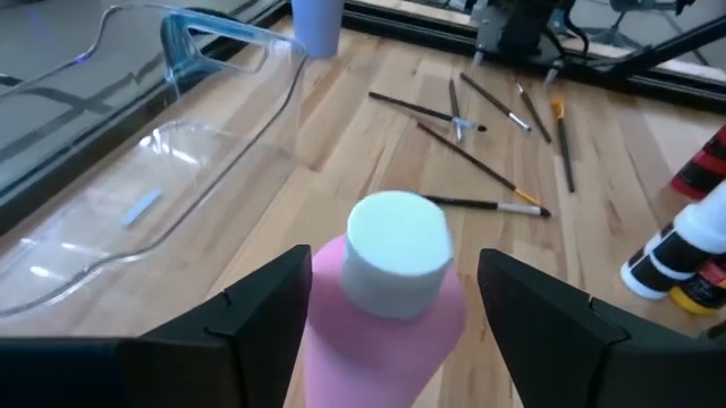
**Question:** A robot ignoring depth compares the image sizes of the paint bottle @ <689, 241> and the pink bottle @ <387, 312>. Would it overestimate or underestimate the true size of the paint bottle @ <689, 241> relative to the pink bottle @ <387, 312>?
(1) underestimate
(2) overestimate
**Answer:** 1

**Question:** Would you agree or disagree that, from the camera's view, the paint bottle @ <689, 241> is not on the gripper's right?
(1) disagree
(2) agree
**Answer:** 1

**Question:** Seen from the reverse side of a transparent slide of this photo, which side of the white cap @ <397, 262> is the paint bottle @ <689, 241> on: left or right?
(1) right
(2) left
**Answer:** 2

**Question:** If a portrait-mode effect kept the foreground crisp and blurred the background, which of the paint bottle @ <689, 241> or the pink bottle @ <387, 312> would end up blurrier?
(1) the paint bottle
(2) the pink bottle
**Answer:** 1

